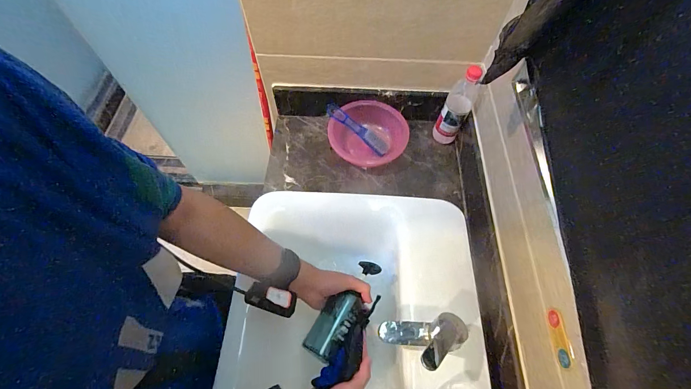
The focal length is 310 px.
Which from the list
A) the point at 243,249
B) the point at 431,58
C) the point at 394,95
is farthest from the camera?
the point at 394,95

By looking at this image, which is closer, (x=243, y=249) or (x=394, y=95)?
(x=243, y=249)

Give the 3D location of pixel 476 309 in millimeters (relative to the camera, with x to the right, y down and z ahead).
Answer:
(230, 202, 549)

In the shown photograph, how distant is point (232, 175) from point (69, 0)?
733 millimetres

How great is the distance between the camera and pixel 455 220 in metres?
0.625

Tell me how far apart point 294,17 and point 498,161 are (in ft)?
1.771

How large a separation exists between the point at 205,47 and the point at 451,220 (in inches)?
31.72

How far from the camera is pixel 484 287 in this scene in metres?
0.601

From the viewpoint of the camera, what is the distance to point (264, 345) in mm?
536

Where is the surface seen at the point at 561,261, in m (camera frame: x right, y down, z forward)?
(0.338, 0.104, 0.488)

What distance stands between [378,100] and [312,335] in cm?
58.3

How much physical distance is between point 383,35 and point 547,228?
0.499 meters

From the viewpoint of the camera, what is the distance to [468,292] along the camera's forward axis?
56.4cm

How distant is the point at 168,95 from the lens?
102.2 cm

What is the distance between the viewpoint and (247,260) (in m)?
0.461

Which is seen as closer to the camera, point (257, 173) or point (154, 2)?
point (154, 2)

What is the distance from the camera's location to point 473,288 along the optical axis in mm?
566

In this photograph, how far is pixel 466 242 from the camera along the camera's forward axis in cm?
60.5

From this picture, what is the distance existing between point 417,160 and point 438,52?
26.2cm

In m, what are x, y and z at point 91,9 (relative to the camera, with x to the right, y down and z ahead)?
(-0.619, -0.451, 0.760)

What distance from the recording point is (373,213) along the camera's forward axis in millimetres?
657

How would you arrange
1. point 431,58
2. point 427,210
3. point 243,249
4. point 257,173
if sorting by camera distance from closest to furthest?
point 243,249
point 427,210
point 431,58
point 257,173

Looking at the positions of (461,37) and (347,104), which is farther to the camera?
(347,104)
